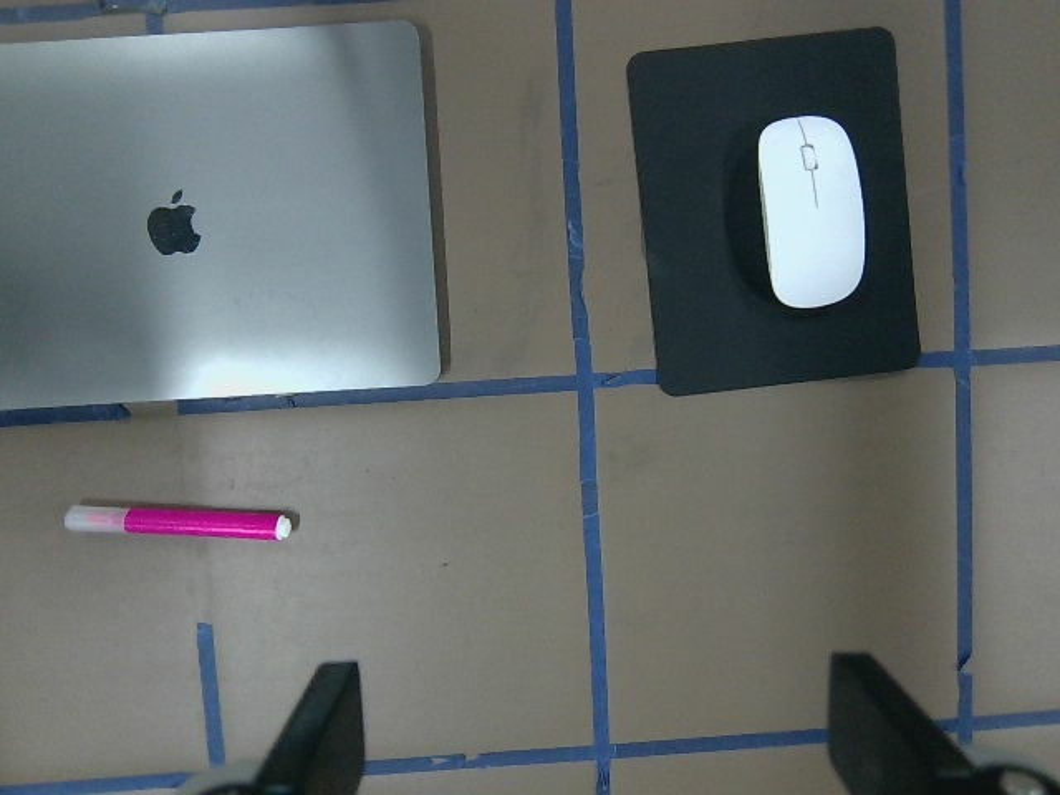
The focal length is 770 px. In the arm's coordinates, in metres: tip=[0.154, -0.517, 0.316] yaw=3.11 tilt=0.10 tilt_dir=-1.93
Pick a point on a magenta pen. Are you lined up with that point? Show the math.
Magenta pen: at (259, 525)
Where the gripper would land: (542, 488)
Gap right in the image ≈ -0.172 m
Gap up in the image ≈ -0.016 m
Image right, in the arm's axes = (cos(yaw), sin(yaw)) = (cos(3.11), sin(3.11)) = (-1.000, 0.032)
Image up, in the arm's axes = (-sin(yaw), cos(yaw)) = (-0.032, -1.000)
Move = gap right × image right + gap up × image up = -0.172 × (-1.000, 0.032) + (-0.016) × (-0.032, -1.000) = (0.173, 0.010) m
Goal = tip + move = (0.154, -0.517) + (0.173, 0.010) = (0.327, -0.507) m
Distance to move = √(0.173² + 0.010²) = 0.173 m
Lined up (within 0.02 m)? 0.173 ≥ 0.02, so no
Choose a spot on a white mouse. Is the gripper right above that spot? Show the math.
White mouse: at (807, 166)
Where the gripper would land: (542, 488)
Gap right in the image ≈ 0.154 m
Gap up in the image ≈ 0.185 m
Image right, in the arm's axes = (cos(yaw), sin(yaw)) = (cos(3.11), sin(3.11)) = (-1.000, 0.032)
Image up, in the arm's axes = (-sin(yaw), cos(yaw)) = (-0.032, -1.000)
Move = gap right × image right + gap up × image up = 0.154 × (-1.000, 0.032) + 0.185 × (-0.032, -1.000) = (-0.160, -0.180) m
Goal = tip + move = (0.154, -0.517) + (-0.160, -0.180) = (-0.006, -0.697) m
Distance to move = √((-0.160)² + (-0.180)²) = 0.241 m
Lined up (within 0.02 m)? 0.241 ≥ 0.02, so no
